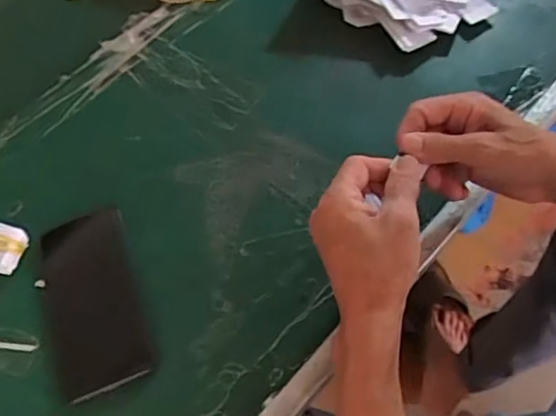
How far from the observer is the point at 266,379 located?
497 millimetres

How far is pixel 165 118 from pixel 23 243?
0.178m

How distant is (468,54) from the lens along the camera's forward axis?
2.034 feet

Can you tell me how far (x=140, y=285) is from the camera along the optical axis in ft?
1.804

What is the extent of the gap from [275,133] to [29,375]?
0.974 feet

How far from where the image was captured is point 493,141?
45.0 centimetres

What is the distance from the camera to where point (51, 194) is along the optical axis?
590 mm

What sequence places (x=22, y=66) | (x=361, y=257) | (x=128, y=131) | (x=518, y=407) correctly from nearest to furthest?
(x=361, y=257) < (x=128, y=131) < (x=22, y=66) < (x=518, y=407)

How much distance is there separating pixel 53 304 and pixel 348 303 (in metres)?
0.279

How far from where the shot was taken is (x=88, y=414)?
49.7 cm

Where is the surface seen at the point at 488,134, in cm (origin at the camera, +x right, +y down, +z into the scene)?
(15.7, -5.5, 45.1)

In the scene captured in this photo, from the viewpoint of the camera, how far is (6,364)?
0.525 m

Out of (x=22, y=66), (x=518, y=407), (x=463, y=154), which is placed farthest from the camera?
(x=518, y=407)

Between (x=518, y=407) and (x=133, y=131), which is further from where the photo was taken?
(x=518, y=407)

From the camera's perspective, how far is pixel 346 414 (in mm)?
379

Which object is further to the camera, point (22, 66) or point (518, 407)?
point (518, 407)

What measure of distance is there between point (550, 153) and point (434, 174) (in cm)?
8.5

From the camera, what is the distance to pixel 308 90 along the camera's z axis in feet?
2.038

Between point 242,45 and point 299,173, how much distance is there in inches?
7.00

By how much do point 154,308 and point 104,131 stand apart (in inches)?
7.73

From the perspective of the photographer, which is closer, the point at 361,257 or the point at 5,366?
the point at 361,257

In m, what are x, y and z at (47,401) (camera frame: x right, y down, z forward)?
(-0.180, 0.150, 0.506)

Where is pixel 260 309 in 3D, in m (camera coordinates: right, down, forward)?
(-0.014, 0.083, 0.521)
